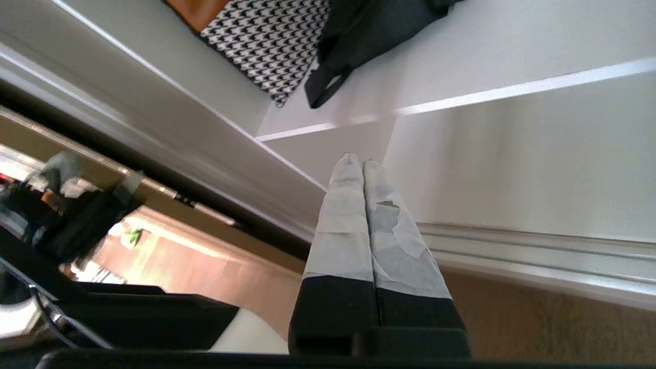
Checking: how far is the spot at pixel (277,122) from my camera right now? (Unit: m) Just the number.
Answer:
0.743
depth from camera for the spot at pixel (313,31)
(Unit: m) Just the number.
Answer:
0.730
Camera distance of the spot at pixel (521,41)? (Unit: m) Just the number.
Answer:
0.392
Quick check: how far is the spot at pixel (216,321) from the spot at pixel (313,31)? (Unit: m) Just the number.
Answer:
0.640
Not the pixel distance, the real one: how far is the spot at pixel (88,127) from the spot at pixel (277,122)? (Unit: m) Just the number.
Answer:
0.395
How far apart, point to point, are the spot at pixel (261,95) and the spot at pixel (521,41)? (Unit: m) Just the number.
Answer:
0.561
